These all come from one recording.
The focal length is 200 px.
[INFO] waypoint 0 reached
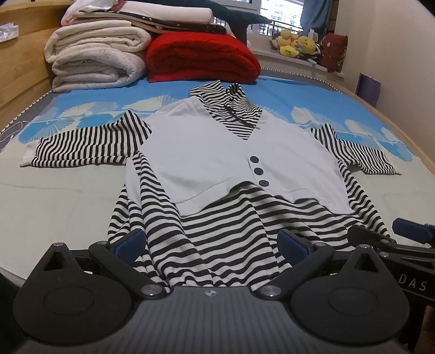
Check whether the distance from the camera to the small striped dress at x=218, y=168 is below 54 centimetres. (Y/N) Y
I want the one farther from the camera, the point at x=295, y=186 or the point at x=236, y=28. point at x=236, y=28
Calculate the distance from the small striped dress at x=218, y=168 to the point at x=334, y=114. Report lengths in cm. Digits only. 76
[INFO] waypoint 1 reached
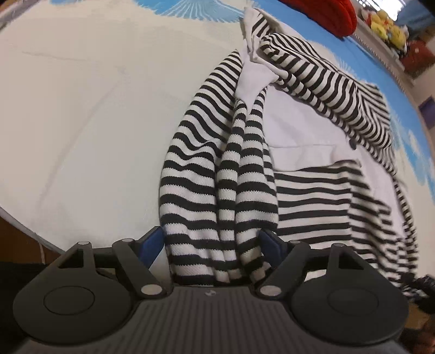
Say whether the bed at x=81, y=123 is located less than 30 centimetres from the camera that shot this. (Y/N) Y
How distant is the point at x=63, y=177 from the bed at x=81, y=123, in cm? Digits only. 6
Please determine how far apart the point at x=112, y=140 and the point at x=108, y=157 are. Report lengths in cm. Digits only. 2
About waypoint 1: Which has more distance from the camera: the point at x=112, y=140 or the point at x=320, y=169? point at x=320, y=169
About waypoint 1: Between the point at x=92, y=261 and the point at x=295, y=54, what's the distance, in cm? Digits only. 33
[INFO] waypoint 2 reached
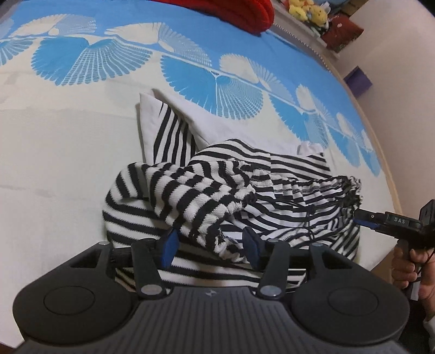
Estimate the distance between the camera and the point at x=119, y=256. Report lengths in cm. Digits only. 8
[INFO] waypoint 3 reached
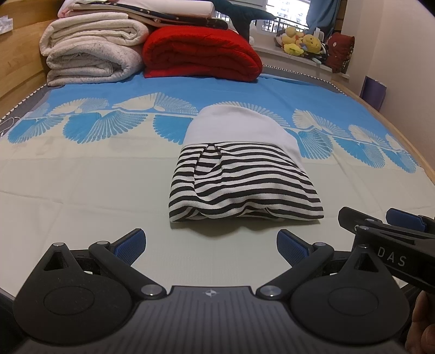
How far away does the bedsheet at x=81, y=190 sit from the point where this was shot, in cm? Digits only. 32
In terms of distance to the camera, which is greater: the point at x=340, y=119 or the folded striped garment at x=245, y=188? point at x=340, y=119
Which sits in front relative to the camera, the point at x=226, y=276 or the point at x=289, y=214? point at x=226, y=276
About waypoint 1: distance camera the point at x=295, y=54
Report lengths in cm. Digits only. 24
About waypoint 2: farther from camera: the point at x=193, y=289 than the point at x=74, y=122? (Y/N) N
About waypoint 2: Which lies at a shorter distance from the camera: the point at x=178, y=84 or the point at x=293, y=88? point at x=178, y=84
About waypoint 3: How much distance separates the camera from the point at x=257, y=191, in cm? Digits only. 28
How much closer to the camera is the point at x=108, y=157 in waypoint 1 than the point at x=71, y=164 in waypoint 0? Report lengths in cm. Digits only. 21
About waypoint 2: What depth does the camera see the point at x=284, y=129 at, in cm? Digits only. 44
